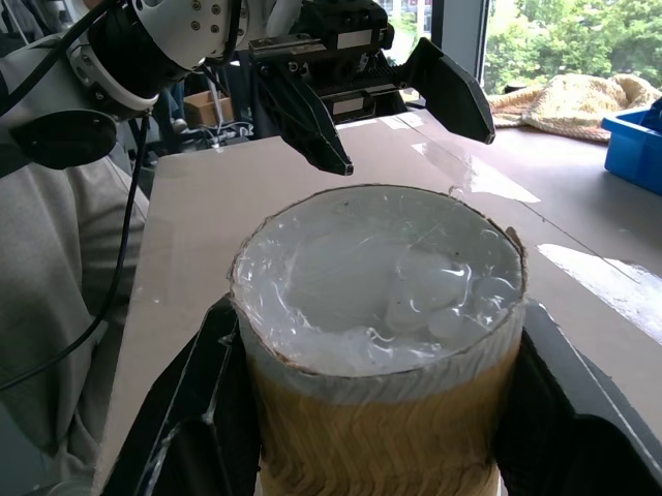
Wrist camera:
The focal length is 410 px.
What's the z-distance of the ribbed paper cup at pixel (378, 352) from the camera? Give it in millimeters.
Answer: That's 59mm.
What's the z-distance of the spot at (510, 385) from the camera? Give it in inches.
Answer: Maybe 2.6in.
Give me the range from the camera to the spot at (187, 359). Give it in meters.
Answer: About 0.066m from the camera.
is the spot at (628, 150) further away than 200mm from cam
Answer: Yes
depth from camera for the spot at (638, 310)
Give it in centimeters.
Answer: It's 28.0cm away.
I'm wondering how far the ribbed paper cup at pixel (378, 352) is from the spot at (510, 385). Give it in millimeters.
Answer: Estimated: 25mm.
